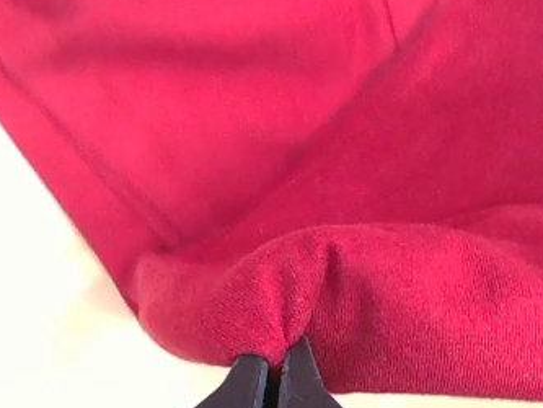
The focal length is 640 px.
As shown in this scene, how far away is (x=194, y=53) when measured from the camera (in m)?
0.304

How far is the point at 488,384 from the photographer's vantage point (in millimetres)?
136

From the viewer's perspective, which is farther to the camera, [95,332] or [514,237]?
[95,332]

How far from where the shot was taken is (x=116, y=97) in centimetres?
29.9

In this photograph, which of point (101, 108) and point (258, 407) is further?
point (101, 108)

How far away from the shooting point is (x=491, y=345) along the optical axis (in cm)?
13.5

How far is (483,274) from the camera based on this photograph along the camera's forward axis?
5.70 inches

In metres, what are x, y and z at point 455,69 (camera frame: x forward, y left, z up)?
(0.313, -0.090, 0.065)

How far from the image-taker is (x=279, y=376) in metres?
0.117

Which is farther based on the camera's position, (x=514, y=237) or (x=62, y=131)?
(x=62, y=131)

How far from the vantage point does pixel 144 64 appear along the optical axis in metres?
0.300

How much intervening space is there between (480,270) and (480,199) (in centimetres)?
13.3

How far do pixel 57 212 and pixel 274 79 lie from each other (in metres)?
0.120

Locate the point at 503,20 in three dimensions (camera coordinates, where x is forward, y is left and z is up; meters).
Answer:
(0.308, -0.111, 0.087)

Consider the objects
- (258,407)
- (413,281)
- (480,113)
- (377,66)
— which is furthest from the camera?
(377,66)

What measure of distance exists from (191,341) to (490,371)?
7.0 cm

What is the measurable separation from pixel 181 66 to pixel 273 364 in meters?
0.208

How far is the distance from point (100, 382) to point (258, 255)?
185 mm

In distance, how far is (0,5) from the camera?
0.285 m

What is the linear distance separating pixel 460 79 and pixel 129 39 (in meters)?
0.155

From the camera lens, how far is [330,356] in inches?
5.67

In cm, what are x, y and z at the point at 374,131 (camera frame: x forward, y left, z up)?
(31.8, -5.1, 3.5)

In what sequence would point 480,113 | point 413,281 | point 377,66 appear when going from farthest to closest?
1. point 377,66
2. point 480,113
3. point 413,281
